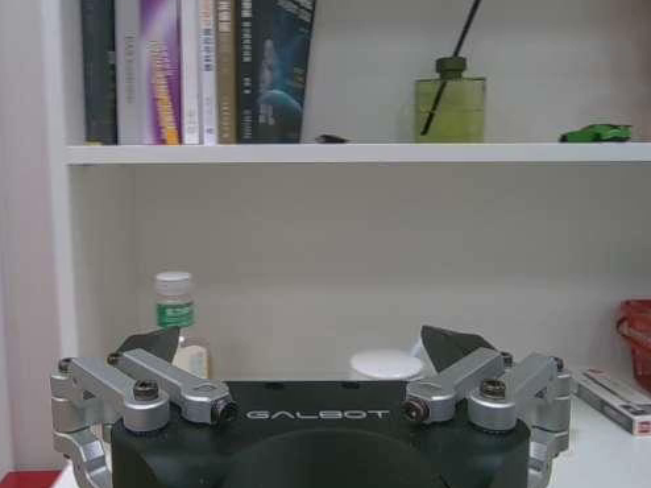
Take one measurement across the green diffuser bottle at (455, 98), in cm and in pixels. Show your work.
Physical size ~ 8.7 cm
Edge pixels: (415, 98), (484, 98)
Size in pixels = 484 - 415 = 69 px
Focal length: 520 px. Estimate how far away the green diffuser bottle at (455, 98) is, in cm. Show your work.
Distance from the camera = focal length * physical size / size in pixels = 520 * 8.7 / 69 = 65.6 cm
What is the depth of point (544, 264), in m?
0.779
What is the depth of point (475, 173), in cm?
76.3
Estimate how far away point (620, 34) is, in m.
0.740
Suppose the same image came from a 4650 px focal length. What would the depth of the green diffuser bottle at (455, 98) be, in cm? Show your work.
Distance from the camera = focal length * physical size / size in pixels = 4650 * 8.7 / 69 = 586.3 cm
